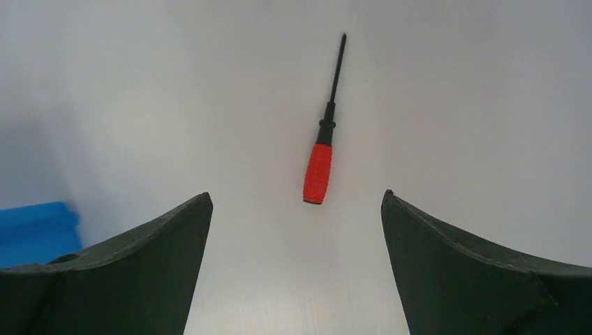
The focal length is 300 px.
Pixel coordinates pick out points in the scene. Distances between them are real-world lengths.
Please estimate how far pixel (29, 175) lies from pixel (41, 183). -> 17 mm
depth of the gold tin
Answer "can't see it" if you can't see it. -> can't see it
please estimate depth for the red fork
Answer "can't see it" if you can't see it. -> can't see it
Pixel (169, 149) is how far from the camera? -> 317 mm
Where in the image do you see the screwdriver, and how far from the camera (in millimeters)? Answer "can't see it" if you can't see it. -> (317, 174), 281 mm
